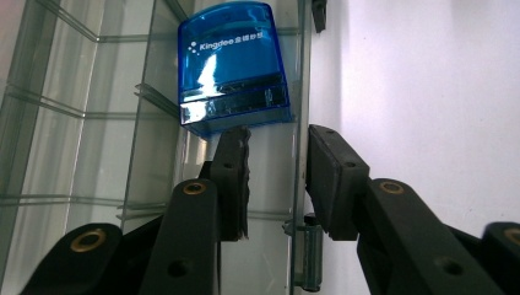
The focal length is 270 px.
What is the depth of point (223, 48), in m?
0.123
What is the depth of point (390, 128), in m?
0.128
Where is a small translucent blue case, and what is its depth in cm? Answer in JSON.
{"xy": [233, 94], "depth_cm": 11.8}
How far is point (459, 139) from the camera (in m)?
0.123
